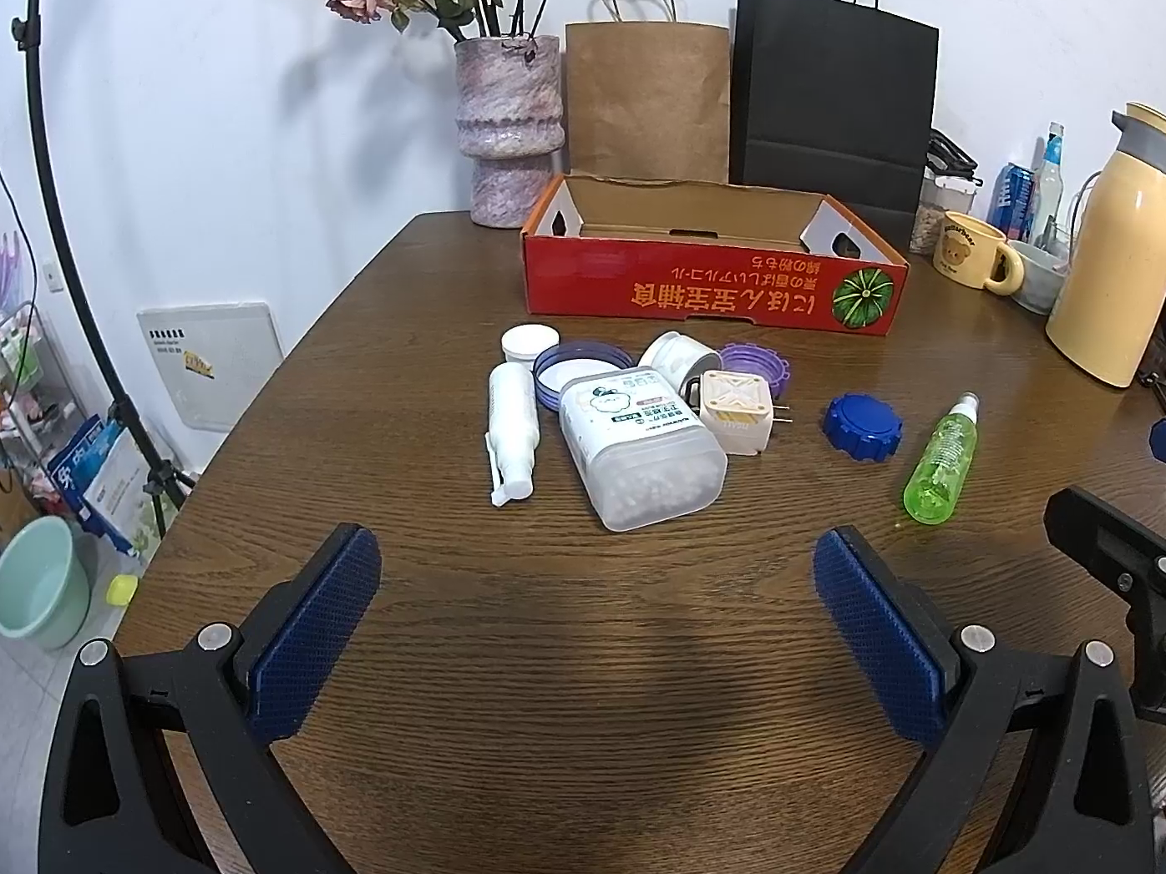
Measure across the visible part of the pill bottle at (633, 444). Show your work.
True size ≈ 6.4 cm
Edge pixels: (577, 469), (697, 417)
Size in the image = sqrt((697 - 577)^2 + (469 - 417)^2) = 131 px
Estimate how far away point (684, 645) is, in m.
0.19
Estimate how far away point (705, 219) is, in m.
0.58
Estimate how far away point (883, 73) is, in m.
0.47
